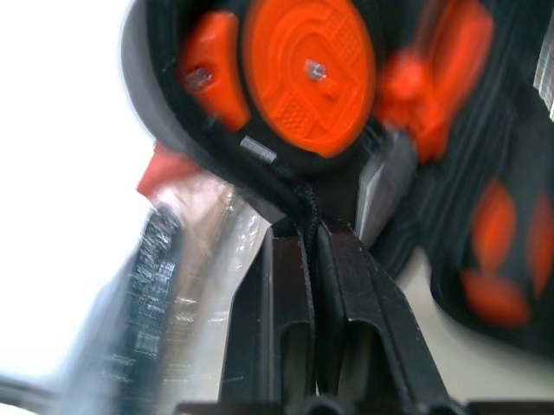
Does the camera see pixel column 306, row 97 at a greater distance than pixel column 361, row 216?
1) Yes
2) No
2
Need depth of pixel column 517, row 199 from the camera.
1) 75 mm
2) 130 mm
2
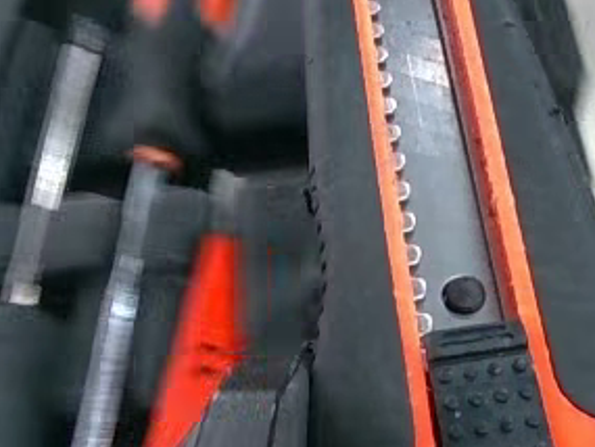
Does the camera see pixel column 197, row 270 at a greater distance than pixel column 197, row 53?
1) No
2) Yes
1
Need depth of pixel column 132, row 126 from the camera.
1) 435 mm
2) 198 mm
2
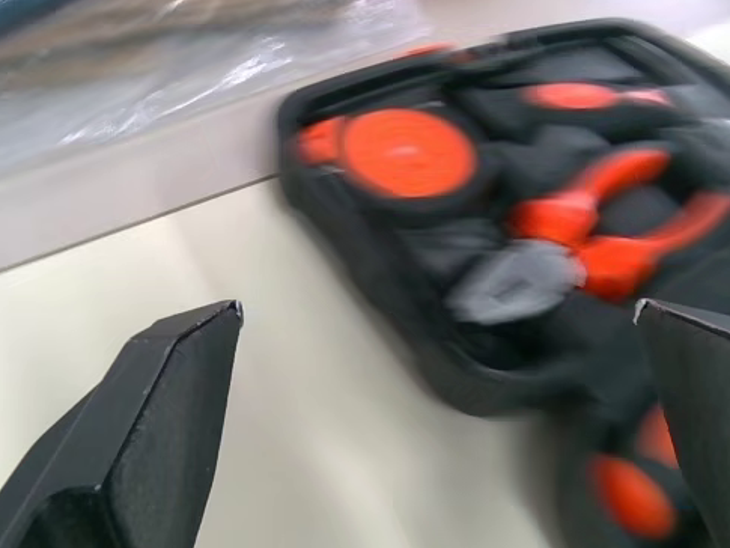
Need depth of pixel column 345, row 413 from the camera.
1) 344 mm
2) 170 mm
2
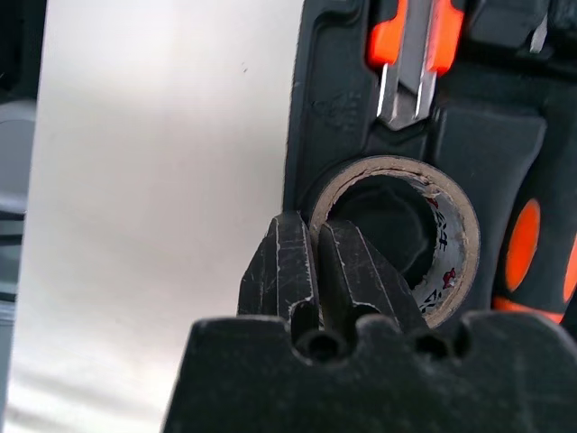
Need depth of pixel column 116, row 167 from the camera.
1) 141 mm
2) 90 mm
1
